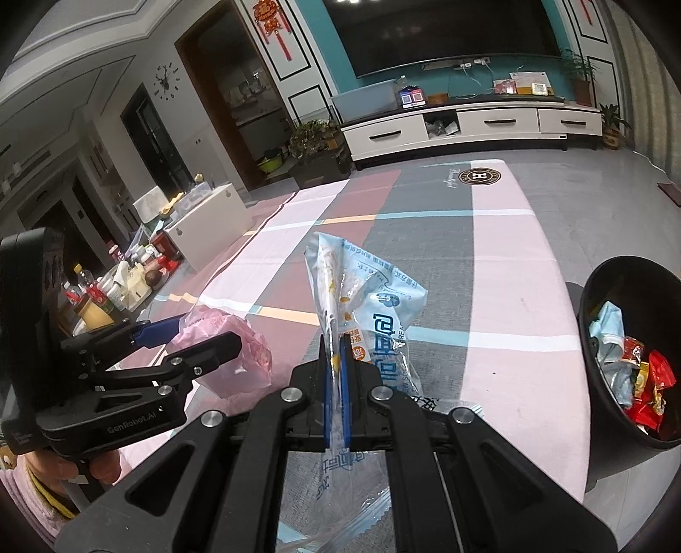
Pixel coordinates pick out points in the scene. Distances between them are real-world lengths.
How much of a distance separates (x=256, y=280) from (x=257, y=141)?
10.672 ft

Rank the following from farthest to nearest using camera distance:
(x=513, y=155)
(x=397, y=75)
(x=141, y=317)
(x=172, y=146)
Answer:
(x=172, y=146)
(x=397, y=75)
(x=513, y=155)
(x=141, y=317)

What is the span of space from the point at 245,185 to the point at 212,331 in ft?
9.85

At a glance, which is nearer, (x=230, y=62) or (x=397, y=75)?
(x=397, y=75)

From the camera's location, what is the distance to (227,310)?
0.36 meters

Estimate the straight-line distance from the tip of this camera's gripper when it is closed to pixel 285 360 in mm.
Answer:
147

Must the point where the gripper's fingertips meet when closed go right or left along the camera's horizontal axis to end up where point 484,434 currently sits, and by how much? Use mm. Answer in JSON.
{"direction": "right", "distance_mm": 40}

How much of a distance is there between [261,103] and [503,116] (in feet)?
8.95

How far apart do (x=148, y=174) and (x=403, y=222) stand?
14.172 ft

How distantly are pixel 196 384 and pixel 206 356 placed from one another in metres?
0.19

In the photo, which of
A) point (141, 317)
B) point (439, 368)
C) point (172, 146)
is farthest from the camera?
point (172, 146)

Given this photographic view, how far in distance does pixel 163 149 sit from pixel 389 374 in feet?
14.46

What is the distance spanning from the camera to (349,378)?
0.283ft

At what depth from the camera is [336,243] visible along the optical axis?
0.13 m

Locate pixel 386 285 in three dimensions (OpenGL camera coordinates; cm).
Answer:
(2.5, -0.5, -13.4)

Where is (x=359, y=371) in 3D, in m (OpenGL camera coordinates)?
(0.008, -0.036, -0.093)

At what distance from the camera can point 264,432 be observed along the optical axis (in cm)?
6.0

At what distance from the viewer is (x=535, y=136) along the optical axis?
46.88 inches

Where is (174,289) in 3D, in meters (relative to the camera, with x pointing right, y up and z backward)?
(-0.362, -0.030, -0.500)

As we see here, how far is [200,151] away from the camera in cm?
256.5

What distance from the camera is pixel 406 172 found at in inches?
19.77

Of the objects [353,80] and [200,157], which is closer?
[353,80]

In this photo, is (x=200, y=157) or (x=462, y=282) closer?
(x=462, y=282)

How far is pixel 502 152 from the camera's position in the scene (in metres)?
1.36

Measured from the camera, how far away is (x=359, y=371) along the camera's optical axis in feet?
0.30

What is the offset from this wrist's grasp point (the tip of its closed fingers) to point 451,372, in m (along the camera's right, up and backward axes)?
(0.089, -0.041, -0.054)

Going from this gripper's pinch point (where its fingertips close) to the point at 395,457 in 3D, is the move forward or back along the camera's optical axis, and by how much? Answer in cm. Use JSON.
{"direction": "back", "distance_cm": 7.6}
